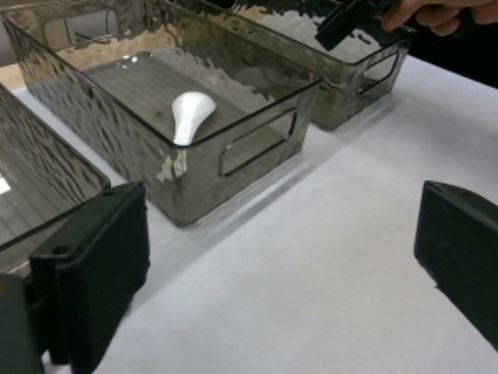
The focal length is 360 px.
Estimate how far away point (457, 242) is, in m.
0.079
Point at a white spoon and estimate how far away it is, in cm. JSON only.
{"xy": [189, 116], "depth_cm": 33.5}
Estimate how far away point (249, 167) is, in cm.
28.0
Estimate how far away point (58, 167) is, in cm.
23.0
